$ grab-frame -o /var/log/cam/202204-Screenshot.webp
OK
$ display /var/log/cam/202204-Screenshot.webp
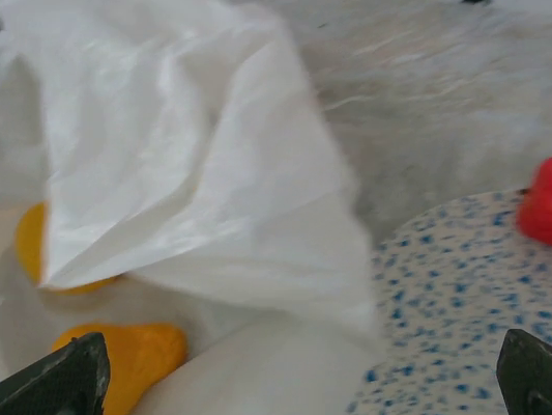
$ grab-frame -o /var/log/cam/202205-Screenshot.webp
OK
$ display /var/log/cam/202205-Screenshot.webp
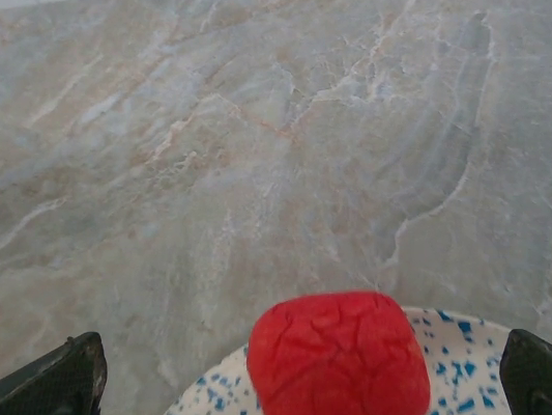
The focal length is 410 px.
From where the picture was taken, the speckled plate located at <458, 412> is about 0.156 metres away.
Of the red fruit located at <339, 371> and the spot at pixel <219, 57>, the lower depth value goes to the red fruit located at <339, 371>.
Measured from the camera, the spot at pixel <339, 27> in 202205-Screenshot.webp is 0.265 metres away.
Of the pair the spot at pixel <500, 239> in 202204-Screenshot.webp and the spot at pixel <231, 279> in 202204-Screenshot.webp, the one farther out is the spot at pixel <500, 239> in 202204-Screenshot.webp.
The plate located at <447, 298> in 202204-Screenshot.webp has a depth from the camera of 0.262 metres.
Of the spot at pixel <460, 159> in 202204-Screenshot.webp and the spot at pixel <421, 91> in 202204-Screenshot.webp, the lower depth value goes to the spot at pixel <460, 159> in 202204-Screenshot.webp.
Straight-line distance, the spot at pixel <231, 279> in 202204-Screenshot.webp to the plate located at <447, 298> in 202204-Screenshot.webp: 0.186 metres.
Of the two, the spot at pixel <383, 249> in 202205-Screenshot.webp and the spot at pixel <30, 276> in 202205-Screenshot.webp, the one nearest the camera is the spot at pixel <383, 249> in 202205-Screenshot.webp.
